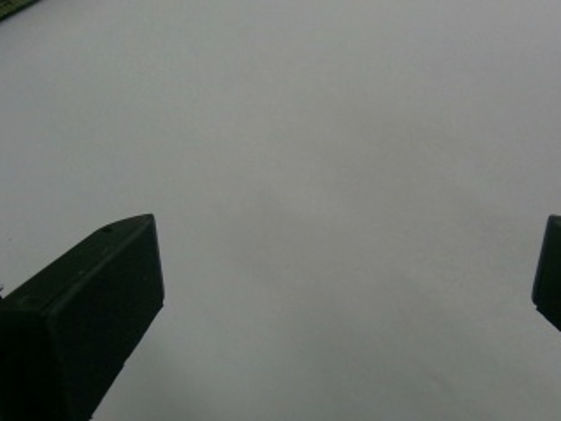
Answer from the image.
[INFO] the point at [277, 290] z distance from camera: 18.6 cm
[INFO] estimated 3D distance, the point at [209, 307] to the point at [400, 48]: 20.4 cm
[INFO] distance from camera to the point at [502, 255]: 17.3 cm
